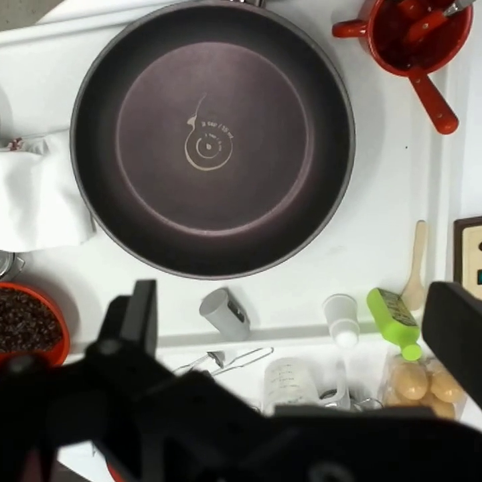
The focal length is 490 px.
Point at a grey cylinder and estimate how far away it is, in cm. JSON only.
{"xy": [226, 314], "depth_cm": 64.3}
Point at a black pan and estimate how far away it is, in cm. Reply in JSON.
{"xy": [211, 134], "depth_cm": 58.3}
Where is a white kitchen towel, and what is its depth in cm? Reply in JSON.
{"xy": [28, 194], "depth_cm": 59.8}
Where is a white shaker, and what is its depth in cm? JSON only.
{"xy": [340, 317], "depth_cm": 61.9}
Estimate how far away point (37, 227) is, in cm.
62.0
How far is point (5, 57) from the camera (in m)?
0.572
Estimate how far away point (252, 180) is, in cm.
60.1
